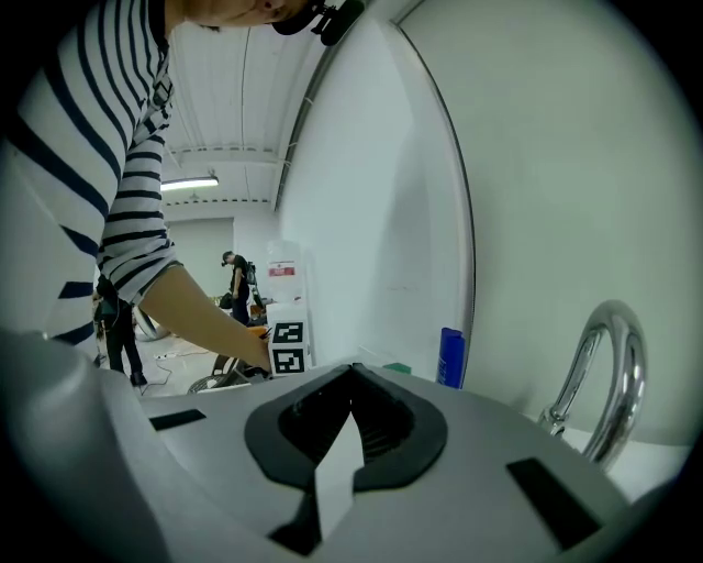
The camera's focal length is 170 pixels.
[request] In terms of depth, which comes first from the camera: pixel (471, 224) or pixel (345, 331)?
[reply] Pixel (471, 224)
[request] Which one is more in the foreground, pixel (245, 170) or the red-and-white sign at (283, 269)?
[reply] The red-and-white sign at (283, 269)
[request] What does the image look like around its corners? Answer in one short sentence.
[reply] The corners are darkened to black, as with a fisheye lens.
[request] What's the depth to pixel (469, 213)? Report lengths in inches. Roughly is fine.
[reply] Roughly 15 inches
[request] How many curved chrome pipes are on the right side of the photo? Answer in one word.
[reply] One
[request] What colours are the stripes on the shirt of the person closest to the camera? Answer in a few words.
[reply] White and dark navy or black
[request] For the log: distance between the red-and-white sign at (283, 269) and pixel (334, 273)? Report lengths in inches. Roughly is fine.
[reply] Roughly 20 inches
